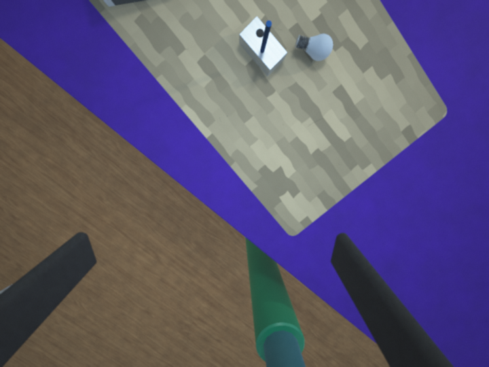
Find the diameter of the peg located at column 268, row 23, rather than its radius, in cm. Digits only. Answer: 0.7
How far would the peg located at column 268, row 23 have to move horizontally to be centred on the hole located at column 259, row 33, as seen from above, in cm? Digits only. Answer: 2.3
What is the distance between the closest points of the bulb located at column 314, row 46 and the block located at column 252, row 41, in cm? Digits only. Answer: 1.7
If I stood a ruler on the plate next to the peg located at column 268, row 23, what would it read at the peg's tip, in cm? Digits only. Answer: 5.8
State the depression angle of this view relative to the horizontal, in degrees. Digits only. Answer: 81
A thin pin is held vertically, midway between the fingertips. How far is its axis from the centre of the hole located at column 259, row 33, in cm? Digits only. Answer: 21.1
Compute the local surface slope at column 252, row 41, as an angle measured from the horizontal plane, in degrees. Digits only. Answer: 0
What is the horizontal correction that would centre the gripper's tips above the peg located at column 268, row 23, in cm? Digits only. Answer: 19.0
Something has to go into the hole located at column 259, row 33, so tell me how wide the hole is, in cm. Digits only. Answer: 1.2
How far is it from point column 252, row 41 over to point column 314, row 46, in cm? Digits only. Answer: 8.9
